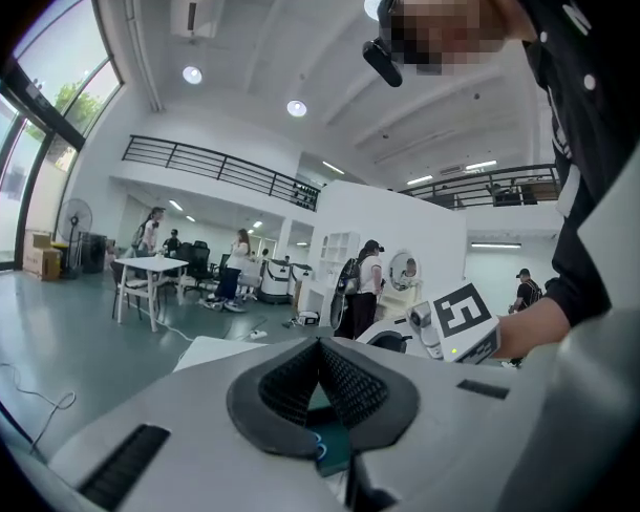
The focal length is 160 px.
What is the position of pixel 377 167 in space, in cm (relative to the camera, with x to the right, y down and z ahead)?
(256.8, -398.9, 640.2)

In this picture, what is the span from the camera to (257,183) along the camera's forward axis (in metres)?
4.176

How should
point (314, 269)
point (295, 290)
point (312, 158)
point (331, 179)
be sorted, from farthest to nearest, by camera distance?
point (331, 179) > point (312, 158) > point (314, 269) > point (295, 290)

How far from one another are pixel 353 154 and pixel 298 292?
18.625ft

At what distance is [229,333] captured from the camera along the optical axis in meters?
1.800

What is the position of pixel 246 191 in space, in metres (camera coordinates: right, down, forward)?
(-1.962, -1.731, 3.835)

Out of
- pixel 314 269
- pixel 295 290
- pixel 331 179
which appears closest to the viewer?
pixel 295 290

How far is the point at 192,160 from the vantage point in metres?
3.110

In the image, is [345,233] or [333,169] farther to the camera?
[333,169]

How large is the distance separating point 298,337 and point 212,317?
1369 mm

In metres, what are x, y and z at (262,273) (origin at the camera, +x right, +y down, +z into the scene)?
(-1.375, 0.415, 3.666)

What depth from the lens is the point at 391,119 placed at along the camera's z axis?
3.880m

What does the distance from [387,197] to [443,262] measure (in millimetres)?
1551

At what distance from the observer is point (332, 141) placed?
5216 mm

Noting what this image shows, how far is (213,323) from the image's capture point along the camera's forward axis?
190.4cm

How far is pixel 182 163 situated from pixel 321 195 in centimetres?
415.4

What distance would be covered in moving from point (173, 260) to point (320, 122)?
20.628 feet

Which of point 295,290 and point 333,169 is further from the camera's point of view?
point 333,169

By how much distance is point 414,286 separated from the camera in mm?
1932

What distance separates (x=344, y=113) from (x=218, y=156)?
4.244m

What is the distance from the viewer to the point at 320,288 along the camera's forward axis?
115.49 inches

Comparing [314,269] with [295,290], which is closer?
[295,290]

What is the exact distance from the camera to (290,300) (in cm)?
384.1
